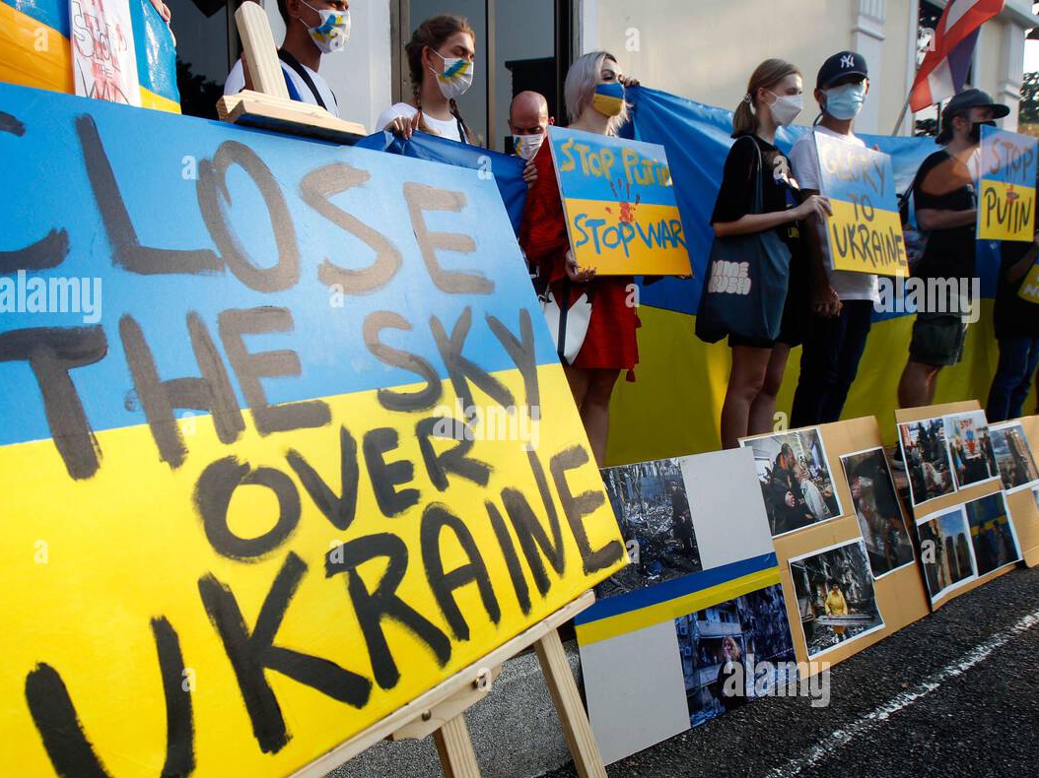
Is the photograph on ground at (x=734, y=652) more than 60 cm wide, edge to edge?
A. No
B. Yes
A
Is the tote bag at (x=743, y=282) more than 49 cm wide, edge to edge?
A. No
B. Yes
A
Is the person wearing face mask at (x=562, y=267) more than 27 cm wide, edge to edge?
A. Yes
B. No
A
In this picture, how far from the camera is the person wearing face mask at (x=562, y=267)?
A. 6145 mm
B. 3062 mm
B
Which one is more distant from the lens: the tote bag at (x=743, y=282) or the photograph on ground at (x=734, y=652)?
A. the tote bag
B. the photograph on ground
A
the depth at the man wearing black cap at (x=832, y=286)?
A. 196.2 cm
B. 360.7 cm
B
